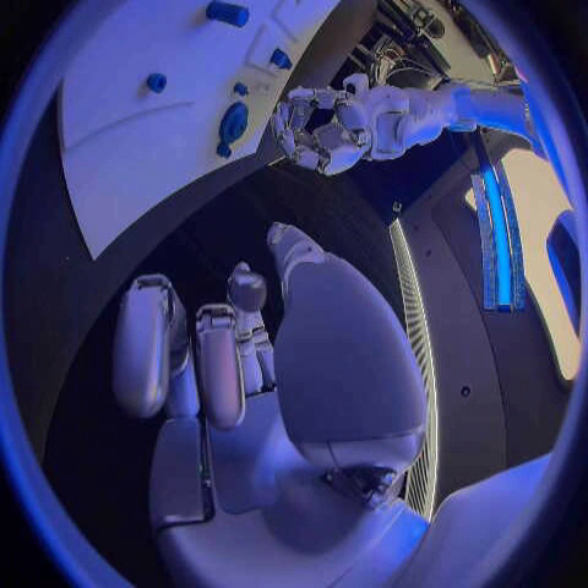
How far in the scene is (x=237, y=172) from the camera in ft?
1.192

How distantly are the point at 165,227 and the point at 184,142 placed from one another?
4.96 inches

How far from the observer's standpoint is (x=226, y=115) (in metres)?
0.182

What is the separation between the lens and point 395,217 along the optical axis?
242.6 centimetres

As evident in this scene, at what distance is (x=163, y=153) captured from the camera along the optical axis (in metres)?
0.132

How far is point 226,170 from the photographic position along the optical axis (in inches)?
12.30

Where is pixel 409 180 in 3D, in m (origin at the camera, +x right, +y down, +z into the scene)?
(1.871, -1.405, 1.974)

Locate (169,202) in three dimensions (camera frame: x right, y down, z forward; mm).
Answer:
(-193, -114, 206)

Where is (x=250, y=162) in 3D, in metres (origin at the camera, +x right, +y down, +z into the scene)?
(-0.113, -0.289, 0.398)

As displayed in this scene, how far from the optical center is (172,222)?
0.238 m

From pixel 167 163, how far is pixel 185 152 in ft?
0.103

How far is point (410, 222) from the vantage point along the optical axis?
2095 millimetres

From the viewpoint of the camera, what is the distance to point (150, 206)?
6.26 inches

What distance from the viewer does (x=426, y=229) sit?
177.0 centimetres
